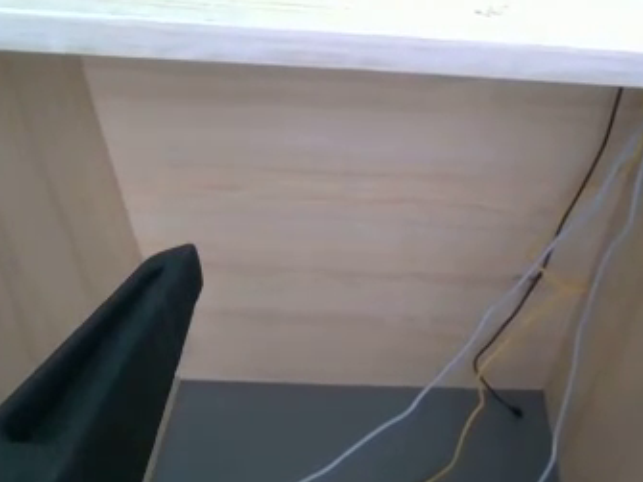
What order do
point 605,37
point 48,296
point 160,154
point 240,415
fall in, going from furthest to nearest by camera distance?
point 240,415 → point 160,154 → point 48,296 → point 605,37

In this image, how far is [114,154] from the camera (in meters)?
0.949

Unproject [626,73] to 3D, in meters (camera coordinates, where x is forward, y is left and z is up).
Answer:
(0.234, -0.117, 0.064)

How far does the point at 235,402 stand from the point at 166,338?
3.813 feet

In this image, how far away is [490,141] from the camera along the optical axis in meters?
0.875

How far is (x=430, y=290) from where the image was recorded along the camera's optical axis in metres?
1.076

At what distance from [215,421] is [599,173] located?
2.664ft

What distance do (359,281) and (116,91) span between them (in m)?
0.467

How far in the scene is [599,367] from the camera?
954 millimetres

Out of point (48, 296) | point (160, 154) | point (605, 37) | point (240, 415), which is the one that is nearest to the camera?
point (605, 37)

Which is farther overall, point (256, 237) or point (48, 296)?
point (256, 237)

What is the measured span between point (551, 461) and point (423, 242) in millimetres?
499

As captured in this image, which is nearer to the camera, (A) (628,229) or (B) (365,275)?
(A) (628,229)

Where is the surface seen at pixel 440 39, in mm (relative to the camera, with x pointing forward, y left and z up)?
(234, -44, 74)

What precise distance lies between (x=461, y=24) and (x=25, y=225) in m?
0.627

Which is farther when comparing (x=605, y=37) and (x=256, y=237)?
(x=256, y=237)

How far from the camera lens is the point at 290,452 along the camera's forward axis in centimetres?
115.8

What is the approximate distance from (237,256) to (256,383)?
0.322 metres

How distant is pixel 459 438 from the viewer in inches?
45.55

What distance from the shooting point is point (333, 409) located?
3.973 feet

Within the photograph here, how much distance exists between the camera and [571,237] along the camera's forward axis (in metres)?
0.964

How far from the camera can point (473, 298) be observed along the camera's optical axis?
42.56 inches

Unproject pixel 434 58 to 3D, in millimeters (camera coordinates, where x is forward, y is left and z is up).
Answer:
(241, -43, 69)
